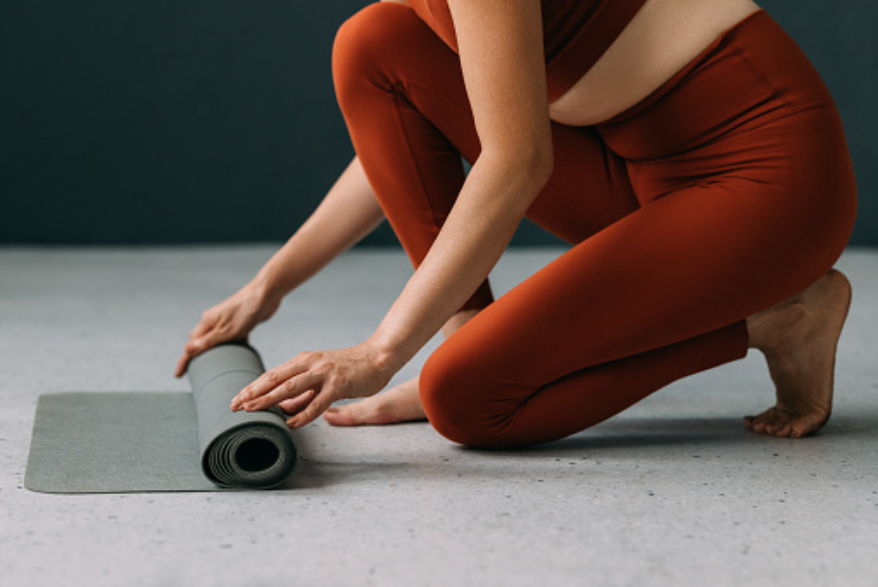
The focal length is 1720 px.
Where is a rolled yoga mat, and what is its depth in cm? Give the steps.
Location: (163, 437)
Endpoints: (31, 451), (283, 423)
Size in pixels = √((283 - 31)² + (451 - 423)²) = 254 px
Real size ≈ 26.0 cm
Depth = focal length × real size / size in pixels = 1720 × 26.0 / 254 = 176.1 cm
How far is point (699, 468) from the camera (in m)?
1.752
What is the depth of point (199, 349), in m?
1.977
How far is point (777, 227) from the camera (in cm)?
174.6
